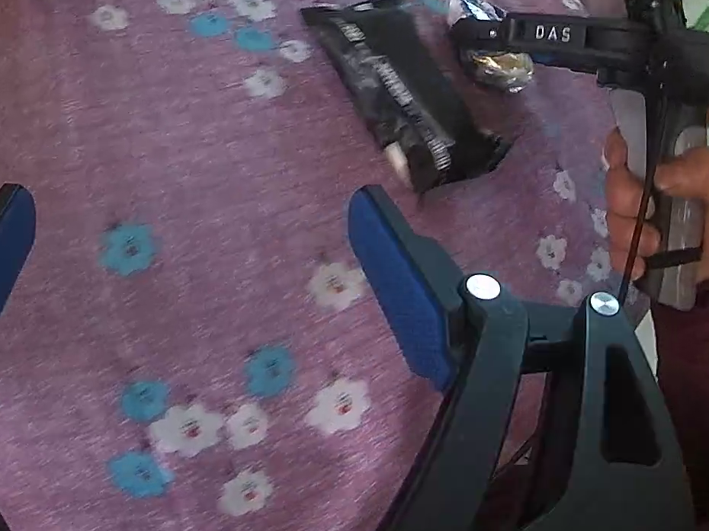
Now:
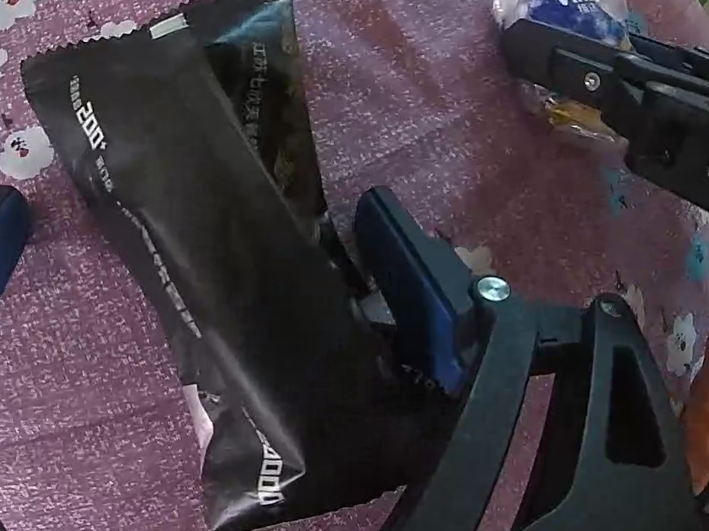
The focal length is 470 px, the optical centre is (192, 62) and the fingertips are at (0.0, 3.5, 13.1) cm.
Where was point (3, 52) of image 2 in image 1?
[272, 3]
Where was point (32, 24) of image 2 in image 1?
out of view
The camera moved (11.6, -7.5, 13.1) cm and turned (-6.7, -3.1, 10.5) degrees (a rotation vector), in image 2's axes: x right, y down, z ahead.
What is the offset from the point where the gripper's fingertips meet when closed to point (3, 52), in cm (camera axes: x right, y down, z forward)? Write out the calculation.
In image 1: (272, 3)
Lens distortion: small
With the camera's turn undone = (272, 3) rotated by (6.7, 3.1, -10.5) degrees = (283, -71)
Shift in x = 283 - 3 = 280 px
Pixels from centre = 283 - 192 = 91 px
Depth = (focal length * move right - pixels from centre * move ahead) / shift = (470 * 11.6 - 91 * 13.1) / 280 = (5452 - 1192.1) / 280 = 4259.9 / 280 = 15.2 cm
Right of the camera: about -6.5 cm
Down from the camera: about -0.4 cm
From the fingertips = (right, down, depth) - fingertips = (-6.5, -0.4, 15.2) - (0.0, 3.5, 13.1) = (-6.5, -3.9, 2.1) cm
If I closed now, would that point be between the fingertips? no
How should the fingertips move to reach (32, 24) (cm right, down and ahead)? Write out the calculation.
In image 1: out of view, so can't triangulate
Depth by eye: about 14.9 cm
Right of the camera: about -5.3 cm
Down from the camera: about -1.3 cm
From the fingertips = (right, down, depth) - fingertips = (-5.3, -1.3, 14.9) - (0.0, 3.5, 13.1) = (-5.3, -4.8, 1.8) cm
If I closed now, would that point be between the fingertips? no
